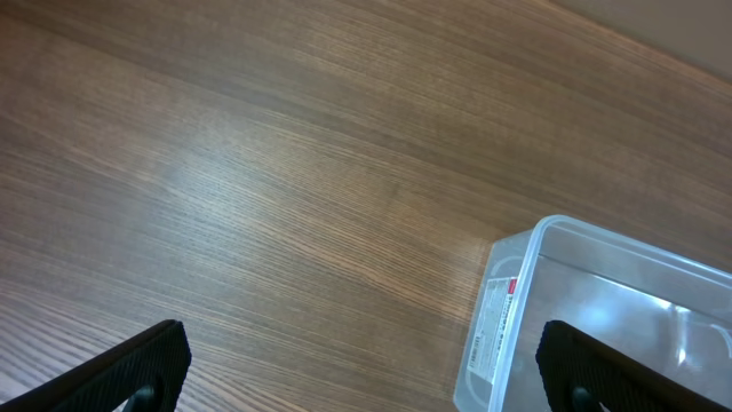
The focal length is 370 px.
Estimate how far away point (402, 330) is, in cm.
34.6
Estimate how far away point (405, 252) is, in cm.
36.0
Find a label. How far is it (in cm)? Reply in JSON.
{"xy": [499, 286], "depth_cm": 31.9}
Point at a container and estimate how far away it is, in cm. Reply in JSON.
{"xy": [573, 274], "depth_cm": 37.7}
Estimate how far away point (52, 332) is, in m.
0.312
